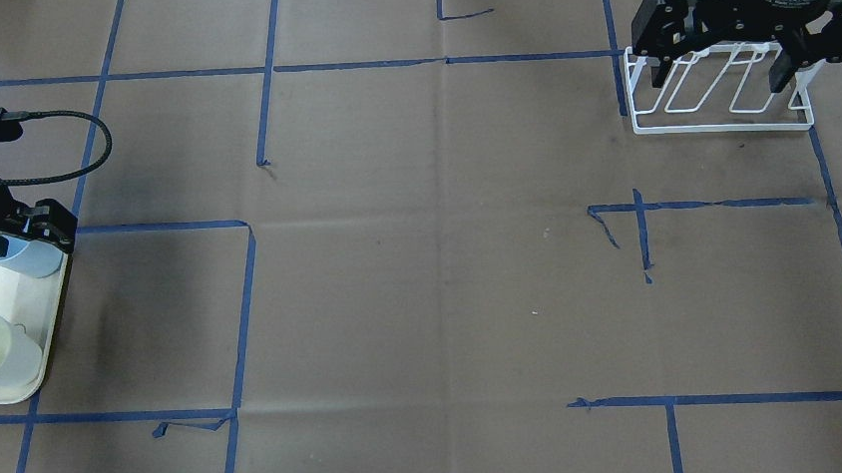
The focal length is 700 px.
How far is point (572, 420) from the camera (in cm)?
77.3
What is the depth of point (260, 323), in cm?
83.9
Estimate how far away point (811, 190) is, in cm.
87.2
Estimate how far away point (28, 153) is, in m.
0.958
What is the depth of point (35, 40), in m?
1.044
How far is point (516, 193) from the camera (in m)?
0.893
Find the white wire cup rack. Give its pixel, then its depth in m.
(720, 89), 0.935 m
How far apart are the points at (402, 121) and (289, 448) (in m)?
0.441
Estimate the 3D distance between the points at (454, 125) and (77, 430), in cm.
59.1
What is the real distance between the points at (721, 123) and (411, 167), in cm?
40.9
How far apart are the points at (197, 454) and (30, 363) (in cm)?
21.9
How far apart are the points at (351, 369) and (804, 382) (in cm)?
50.8
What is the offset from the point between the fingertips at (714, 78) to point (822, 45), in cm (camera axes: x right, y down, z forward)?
5.5, -1.2, -5.5
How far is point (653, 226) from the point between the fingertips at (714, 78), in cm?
33.0
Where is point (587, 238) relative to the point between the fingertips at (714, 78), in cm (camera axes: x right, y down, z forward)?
-3.3, 13.4, 30.3
